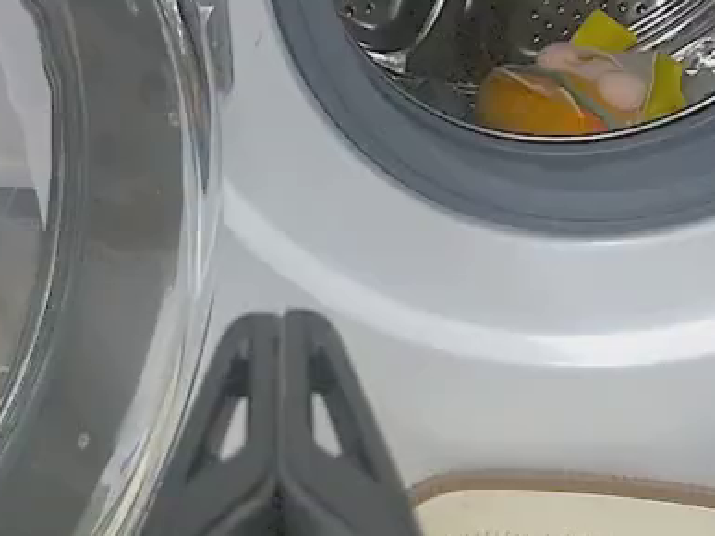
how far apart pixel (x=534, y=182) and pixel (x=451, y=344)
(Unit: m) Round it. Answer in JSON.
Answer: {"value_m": 0.11}
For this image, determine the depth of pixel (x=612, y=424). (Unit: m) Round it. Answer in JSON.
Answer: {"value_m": 0.57}
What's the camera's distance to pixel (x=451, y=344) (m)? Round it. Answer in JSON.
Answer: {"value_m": 0.54}
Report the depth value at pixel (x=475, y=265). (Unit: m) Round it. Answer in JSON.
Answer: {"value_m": 0.52}
